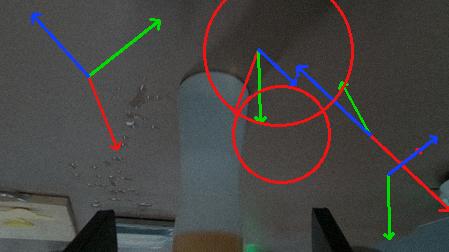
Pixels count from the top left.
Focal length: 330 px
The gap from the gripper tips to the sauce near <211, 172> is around 9.7 centimetres.
